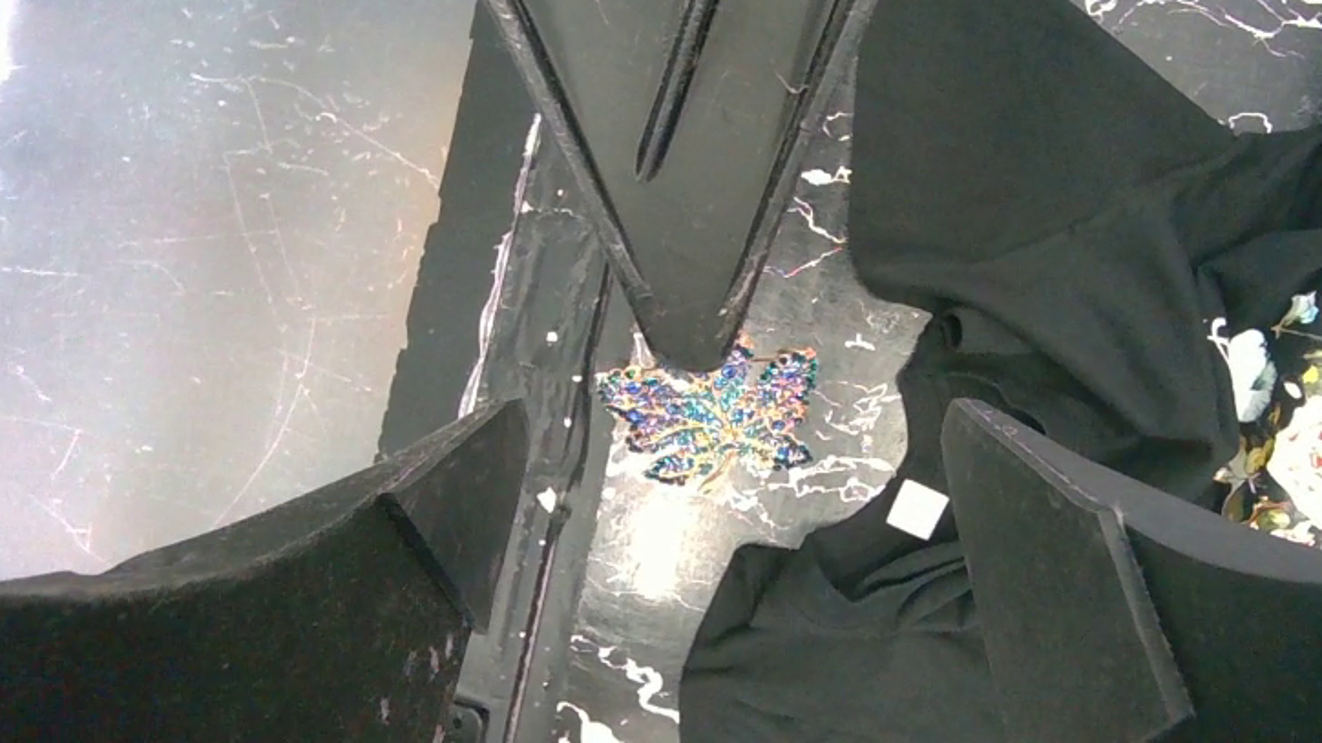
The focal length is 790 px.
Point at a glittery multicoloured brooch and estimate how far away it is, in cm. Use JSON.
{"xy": [713, 418], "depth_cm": 14.9}
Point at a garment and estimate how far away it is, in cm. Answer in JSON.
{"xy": [1074, 218], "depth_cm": 43.8}
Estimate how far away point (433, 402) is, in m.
0.485
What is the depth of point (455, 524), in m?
0.112
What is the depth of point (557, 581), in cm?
46.3
